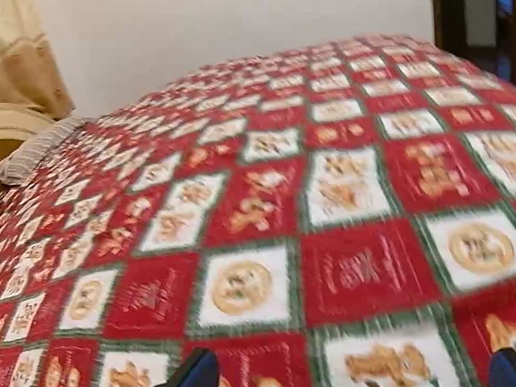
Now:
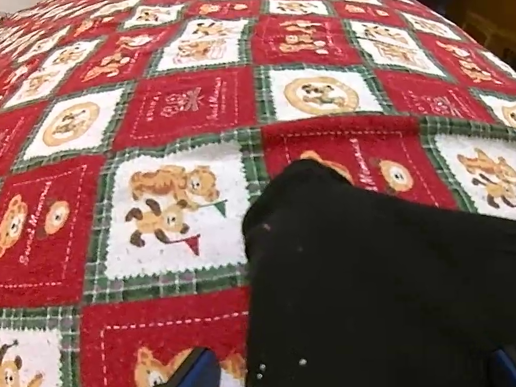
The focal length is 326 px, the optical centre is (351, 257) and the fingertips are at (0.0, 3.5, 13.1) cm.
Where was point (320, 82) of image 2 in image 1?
[475, 231]
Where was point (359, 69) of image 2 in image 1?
[501, 206]
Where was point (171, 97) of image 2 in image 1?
[343, 261]
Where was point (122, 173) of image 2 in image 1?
[333, 357]
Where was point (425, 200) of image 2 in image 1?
out of view
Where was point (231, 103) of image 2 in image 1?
[408, 270]
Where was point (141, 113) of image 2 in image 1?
[321, 283]
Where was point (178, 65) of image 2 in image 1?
[332, 217]
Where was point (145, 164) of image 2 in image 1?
[353, 347]
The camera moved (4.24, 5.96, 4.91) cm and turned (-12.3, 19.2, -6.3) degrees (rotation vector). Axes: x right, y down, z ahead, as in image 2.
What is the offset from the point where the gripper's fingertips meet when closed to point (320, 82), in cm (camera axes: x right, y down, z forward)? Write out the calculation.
Same point in image 1: (475, 231)
Lens distortion: too large to triangulate
Depth ≈ 21.8 cm
Right of the camera ≈ -2.4 cm
Down from the camera ≈ -13.1 cm
Offset = (right, down, depth) − fingertips = (-2.4, -13.1, 21.8) − (0.0, 3.5, 13.1) = (-2.4, -16.6, 8.7) cm
Would the fingertips close on that exact spot? no
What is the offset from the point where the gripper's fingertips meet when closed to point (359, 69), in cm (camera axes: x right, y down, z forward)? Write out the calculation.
Same point in image 1: (501, 206)
Lens distortion: too large to triangulate
Depth ≈ 23.9 cm
Right of the camera ≈ 0.6 cm
Down from the camera ≈ -15.7 cm
Offset = (right, down, depth) − fingertips = (0.6, -15.7, 23.9) − (0.0, 3.5, 13.1) = (0.6, -19.2, 10.8) cm
Would the fingertips close on that exact spot? no
